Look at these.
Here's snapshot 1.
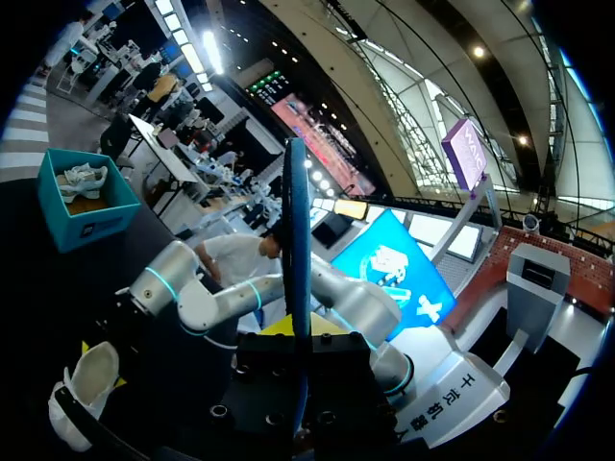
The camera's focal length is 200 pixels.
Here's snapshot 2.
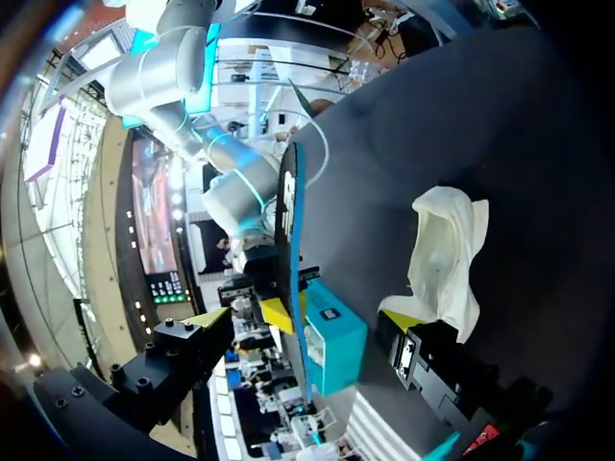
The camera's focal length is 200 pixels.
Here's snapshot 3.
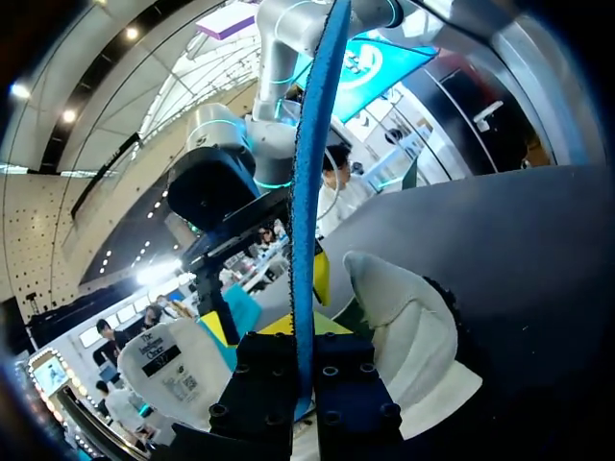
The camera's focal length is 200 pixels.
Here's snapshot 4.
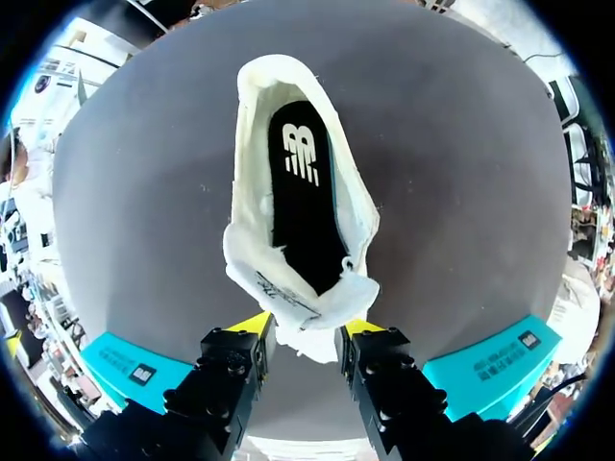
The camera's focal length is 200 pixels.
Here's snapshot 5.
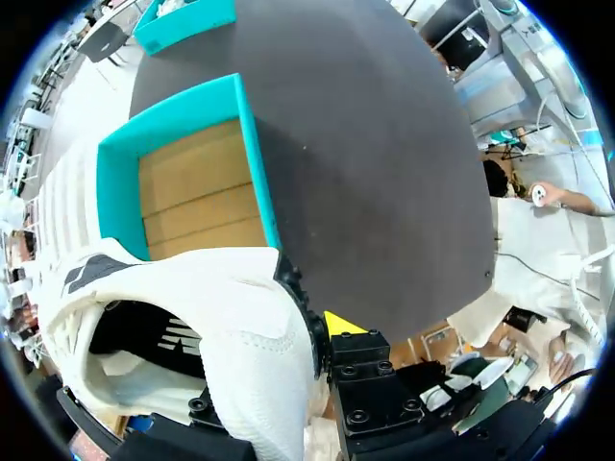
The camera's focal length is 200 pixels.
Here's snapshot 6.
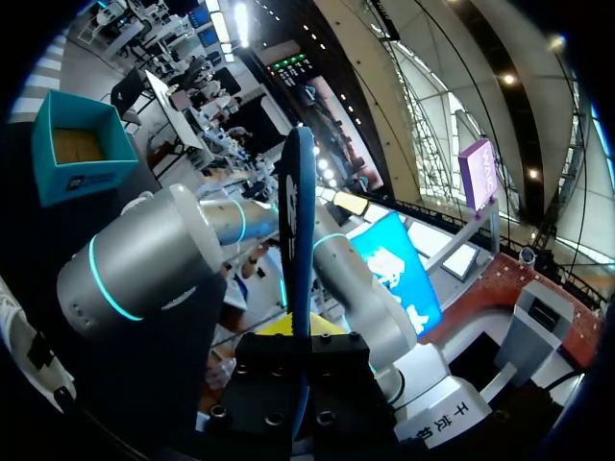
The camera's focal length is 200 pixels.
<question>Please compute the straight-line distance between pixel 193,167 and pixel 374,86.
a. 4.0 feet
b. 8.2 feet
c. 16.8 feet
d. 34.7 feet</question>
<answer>c. 16.8 feet</answer>
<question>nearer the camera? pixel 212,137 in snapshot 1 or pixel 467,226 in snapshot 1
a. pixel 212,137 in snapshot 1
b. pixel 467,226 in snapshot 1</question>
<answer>b. pixel 467,226 in snapshot 1</answer>
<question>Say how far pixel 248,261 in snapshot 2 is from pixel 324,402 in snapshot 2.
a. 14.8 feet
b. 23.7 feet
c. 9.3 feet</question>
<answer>a. 14.8 feet</answer>
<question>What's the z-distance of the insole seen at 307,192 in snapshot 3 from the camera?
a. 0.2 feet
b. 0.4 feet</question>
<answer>a. 0.2 feet</answer>
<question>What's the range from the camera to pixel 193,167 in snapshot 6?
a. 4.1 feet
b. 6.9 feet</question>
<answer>b. 6.9 feet</answer>
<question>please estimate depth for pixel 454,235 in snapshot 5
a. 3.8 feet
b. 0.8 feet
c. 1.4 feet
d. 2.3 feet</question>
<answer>c. 1.4 feet</answer>
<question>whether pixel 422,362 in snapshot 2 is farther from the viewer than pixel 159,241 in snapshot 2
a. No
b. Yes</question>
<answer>a. No</answer>
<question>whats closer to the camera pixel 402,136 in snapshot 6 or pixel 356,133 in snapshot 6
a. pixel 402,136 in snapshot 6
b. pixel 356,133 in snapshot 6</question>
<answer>a. pixel 402,136 in snapshot 6</answer>
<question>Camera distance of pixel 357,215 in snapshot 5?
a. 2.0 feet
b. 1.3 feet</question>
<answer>b. 1.3 feet</answer>
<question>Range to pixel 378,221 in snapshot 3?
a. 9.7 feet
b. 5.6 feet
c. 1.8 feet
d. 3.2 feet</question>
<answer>c. 1.8 feet</answer>
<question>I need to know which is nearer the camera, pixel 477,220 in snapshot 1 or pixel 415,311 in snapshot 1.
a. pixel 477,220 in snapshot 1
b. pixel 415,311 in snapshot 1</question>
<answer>b. pixel 415,311 in snapshot 1</answer>
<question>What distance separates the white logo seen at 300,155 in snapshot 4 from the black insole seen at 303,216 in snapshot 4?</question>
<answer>0.2 feet.</answer>
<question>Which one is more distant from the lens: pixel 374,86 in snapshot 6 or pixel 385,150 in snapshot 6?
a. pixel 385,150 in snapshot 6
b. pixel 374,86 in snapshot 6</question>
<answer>a. pixel 385,150 in snapshot 6</answer>
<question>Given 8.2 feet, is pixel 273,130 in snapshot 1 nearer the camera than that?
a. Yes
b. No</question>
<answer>b. No</answer>
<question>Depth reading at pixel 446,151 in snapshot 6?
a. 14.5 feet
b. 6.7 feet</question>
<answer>a. 14.5 feet</answer>
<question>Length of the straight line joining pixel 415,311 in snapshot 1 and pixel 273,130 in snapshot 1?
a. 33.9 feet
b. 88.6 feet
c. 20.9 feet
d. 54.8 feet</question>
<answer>c. 20.9 feet</answer>
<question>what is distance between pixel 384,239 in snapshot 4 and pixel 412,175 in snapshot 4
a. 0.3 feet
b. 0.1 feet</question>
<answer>a. 0.3 feet</answer>
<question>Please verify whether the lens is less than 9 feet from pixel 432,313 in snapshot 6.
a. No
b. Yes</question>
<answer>b. Yes</answer>
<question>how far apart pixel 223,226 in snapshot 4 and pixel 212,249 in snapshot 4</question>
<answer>0.1 feet.</answer>
